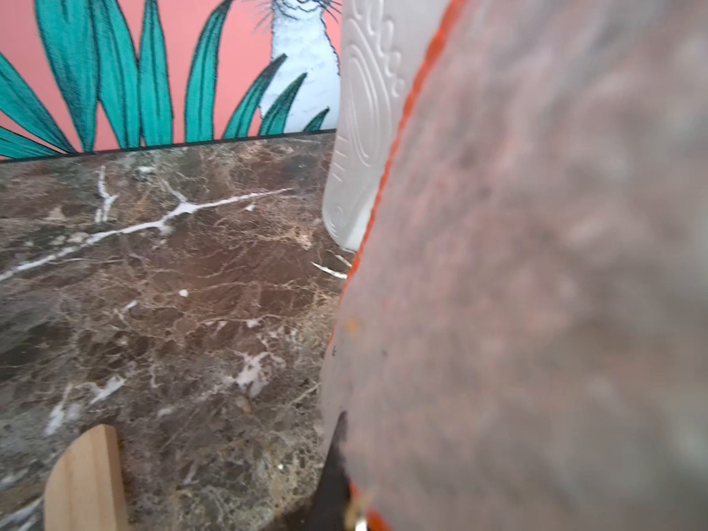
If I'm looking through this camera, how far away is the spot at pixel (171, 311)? roughly 23.5 centimetres
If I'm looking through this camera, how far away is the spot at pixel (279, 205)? roughly 29.8 centimetres
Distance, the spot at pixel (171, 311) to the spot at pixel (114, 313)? roughly 4.0 centimetres
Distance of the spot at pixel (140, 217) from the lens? roughly 27.4 centimetres
